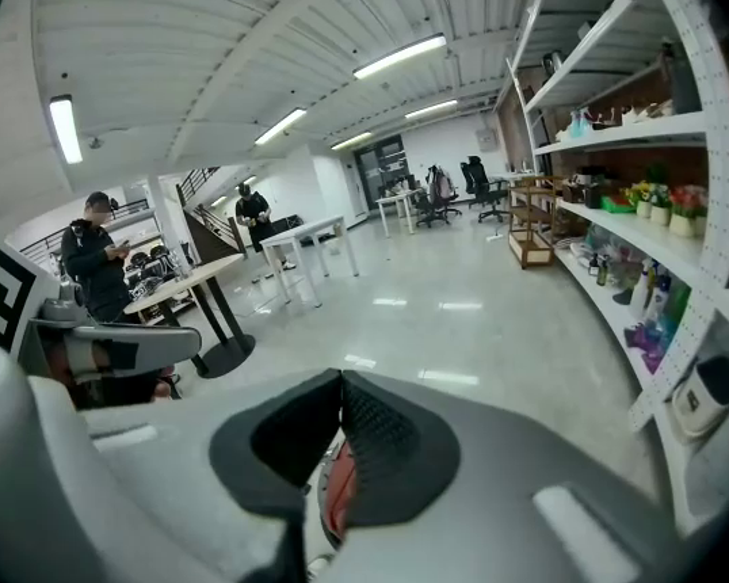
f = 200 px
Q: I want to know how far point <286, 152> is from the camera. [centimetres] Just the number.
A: 451.2
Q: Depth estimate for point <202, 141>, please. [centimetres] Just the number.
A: 244.3
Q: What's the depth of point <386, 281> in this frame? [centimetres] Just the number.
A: 216.9
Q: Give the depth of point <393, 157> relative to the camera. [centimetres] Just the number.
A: 508.9
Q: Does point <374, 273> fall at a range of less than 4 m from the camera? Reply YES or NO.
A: YES
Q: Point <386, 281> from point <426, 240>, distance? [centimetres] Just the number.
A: 144.4
